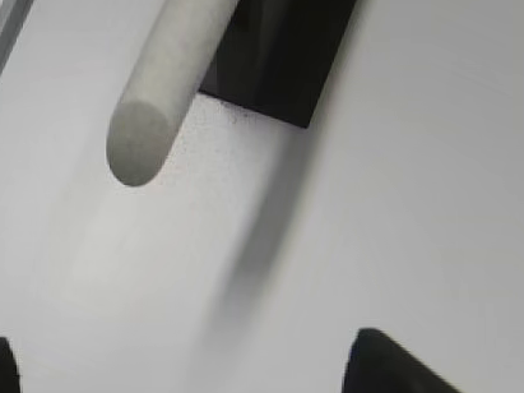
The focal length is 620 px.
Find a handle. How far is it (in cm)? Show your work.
Pixel: (190, 27)
Endpoints: (141, 55), (201, 83)
Apparent size = √((201 − 141)² + (83 − 55)²) = 66 px
True size ≈ 1.8 cm
Distance from the camera = focal length × true size ÷ apparent size = 620 × 1.8 ÷ 66 = 16.9 cm
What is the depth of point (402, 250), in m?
0.30
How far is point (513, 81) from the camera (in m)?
0.31
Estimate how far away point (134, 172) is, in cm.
18.8
